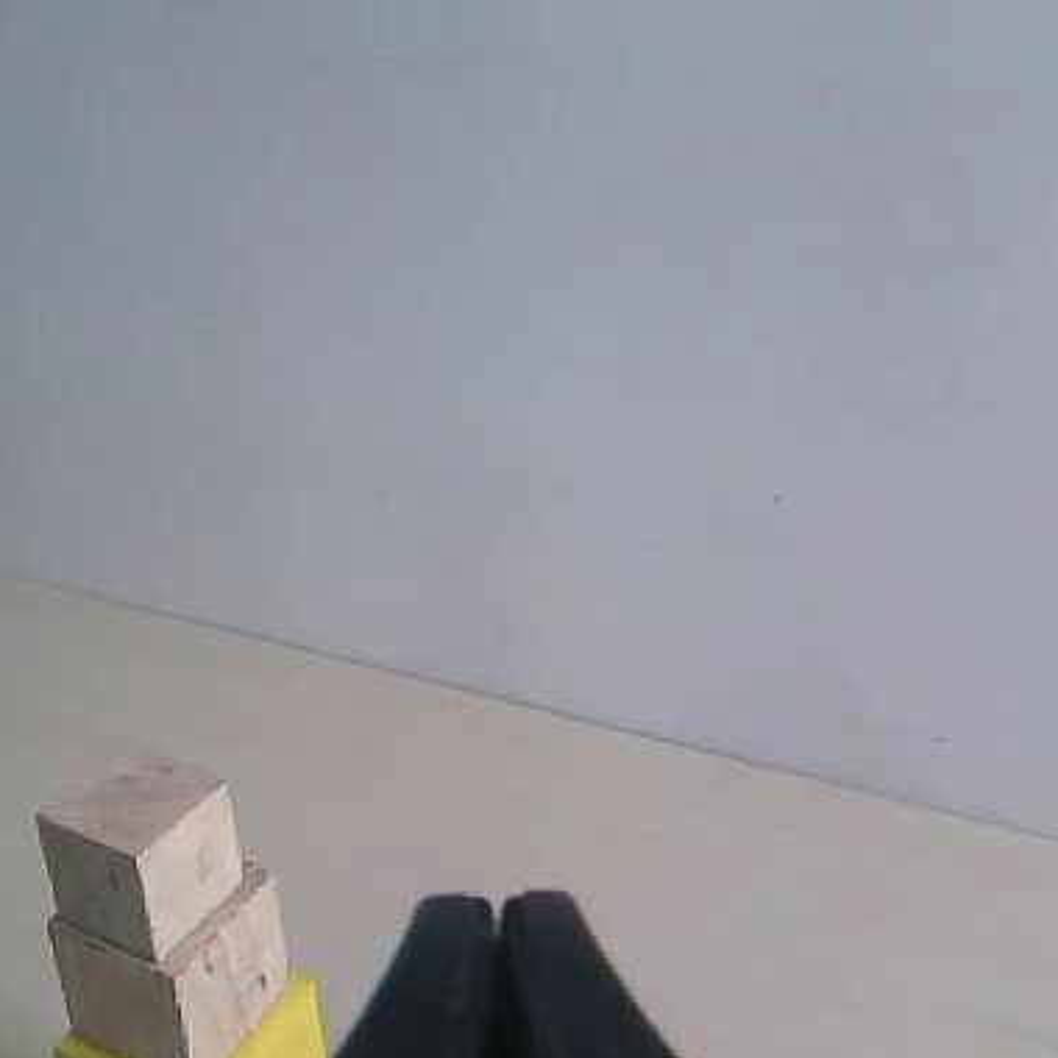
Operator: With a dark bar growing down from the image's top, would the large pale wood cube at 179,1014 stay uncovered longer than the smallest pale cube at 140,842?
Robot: yes
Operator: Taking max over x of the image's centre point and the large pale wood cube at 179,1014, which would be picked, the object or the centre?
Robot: the centre
